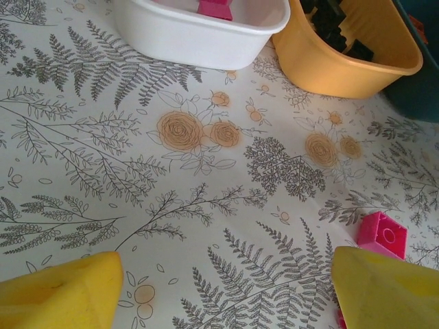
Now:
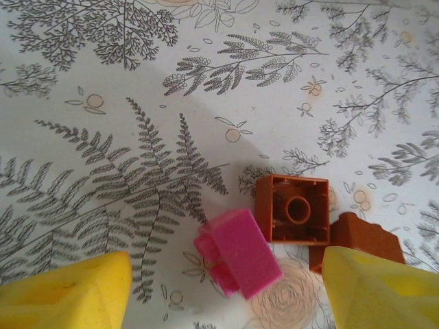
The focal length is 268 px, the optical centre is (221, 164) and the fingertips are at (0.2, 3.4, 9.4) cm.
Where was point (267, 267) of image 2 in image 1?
out of view
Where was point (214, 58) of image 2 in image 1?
[343, 203]
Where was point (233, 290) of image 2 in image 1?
out of view
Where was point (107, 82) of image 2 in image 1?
[291, 206]
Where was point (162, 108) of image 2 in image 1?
[318, 228]
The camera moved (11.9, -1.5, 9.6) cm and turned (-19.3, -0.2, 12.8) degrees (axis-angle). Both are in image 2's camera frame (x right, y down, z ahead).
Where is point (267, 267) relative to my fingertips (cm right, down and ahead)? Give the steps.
Same point in image 1: out of view, so can't triangulate
Depth: about 10.8 cm
Right of the camera = (x - centre x) * depth / focal length = (267 - 221) * 10.8 / 268 = 1.9 cm
Down from the camera = (y - centre y) * depth / focal length = (267 - 164) * 10.8 / 268 = 4.2 cm
Offset = (right, down, depth) - fingertips = (1.9, 4.2, 10.8) - (0.2, 3.4, 9.4) = (1.7, 0.8, 1.4) cm
Between the fingers? maybe
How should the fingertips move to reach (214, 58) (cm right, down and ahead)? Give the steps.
Same point in image 1: (343, 203)
Lens distortion: small
With the camera's turn undone = (343, 203) rotated by (19.3, 0.2, -12.8) degrees = (343, 83)
Parallax in x = 343 - 214 = 129 px
Pixels from centre = 343 - 221 = 122 px
Depth = (focal length * move right - pixels from centre * move ahead) / parallax = (268 * 11.9 - 122 * 9.6) / 129 = (3189.2 - 1171.2) / 129 = 2018 / 129 = 15.6 cm
Right of the camera = (x - centre x) * depth / focal length = (214 - 221) * 15.6 / 268 = -0.4 cm
Down from the camera = (y - centre y) * depth / focal length = (58 - 164) * 15.6 / 268 = -6.2 cm
Offset = (right, down, depth) - fingertips = (-0.4, -6.2, 15.6) - (0.2, 3.4, 9.4) = (-0.6, -9.6, 6.2) cm
Between the fingers? no
